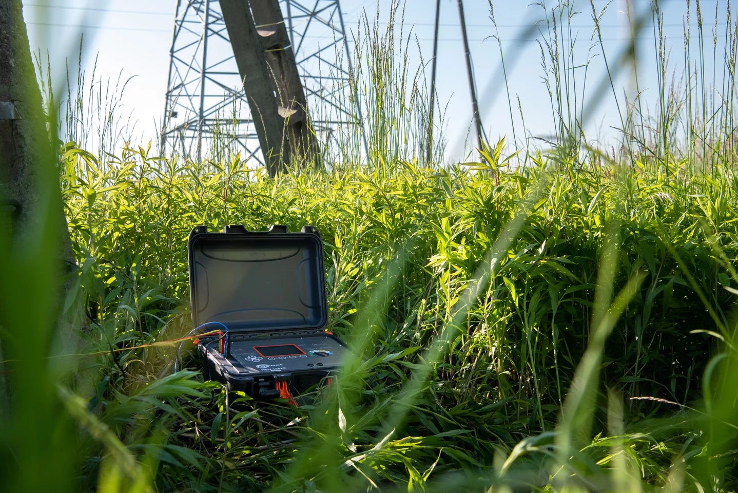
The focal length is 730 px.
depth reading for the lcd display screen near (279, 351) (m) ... 1.87
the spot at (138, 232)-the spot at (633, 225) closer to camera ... spot at (633, 225)
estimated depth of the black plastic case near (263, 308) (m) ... 2.07
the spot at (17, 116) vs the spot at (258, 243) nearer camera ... spot at (17, 116)
